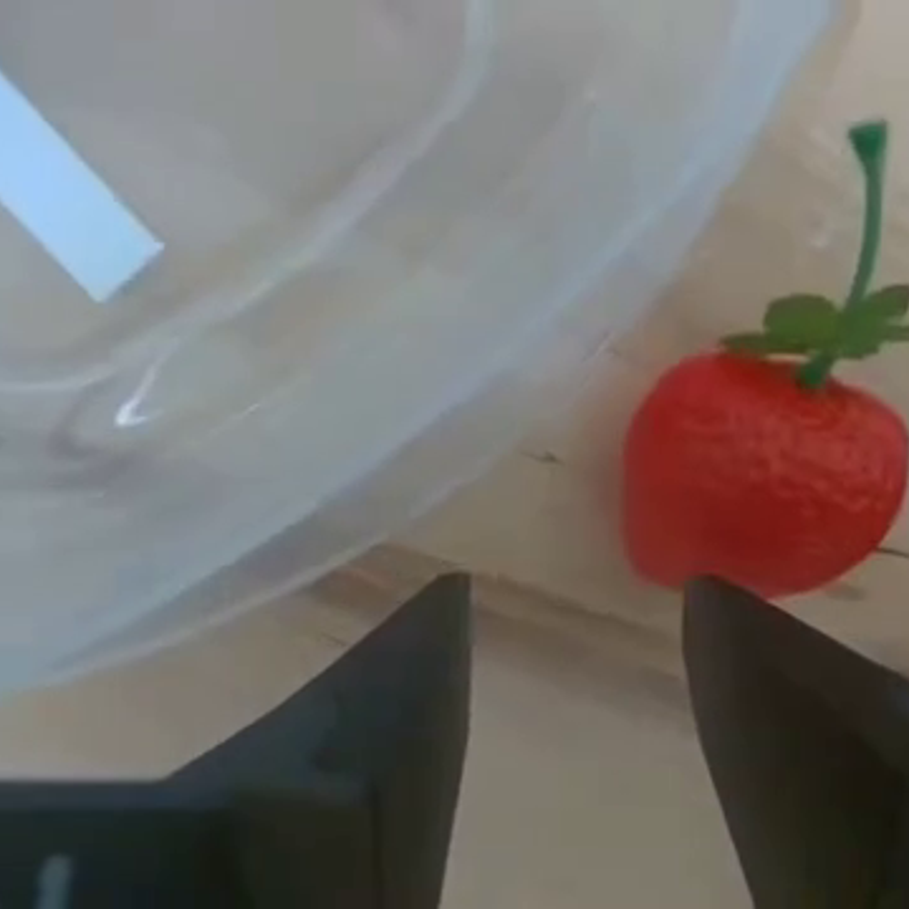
the green stem at (872,223) horizontal side vs hand: right
the green stem at (872,223) approach depth from the gripper tips: 4.7 cm
Gripper-view vertical move to the green stem at (872,223): up
